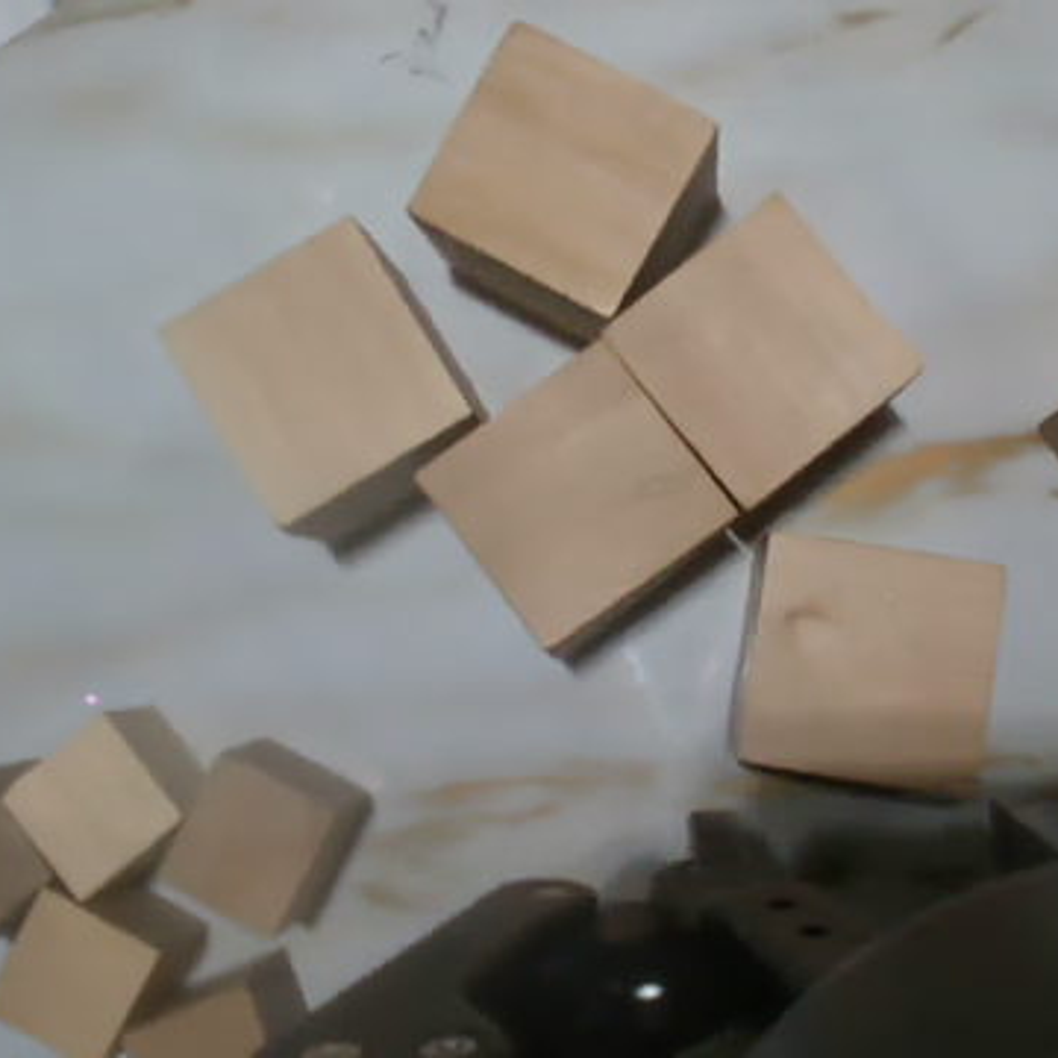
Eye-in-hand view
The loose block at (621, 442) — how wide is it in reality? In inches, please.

about 1.9 in

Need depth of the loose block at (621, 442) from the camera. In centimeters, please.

about 27.8 cm

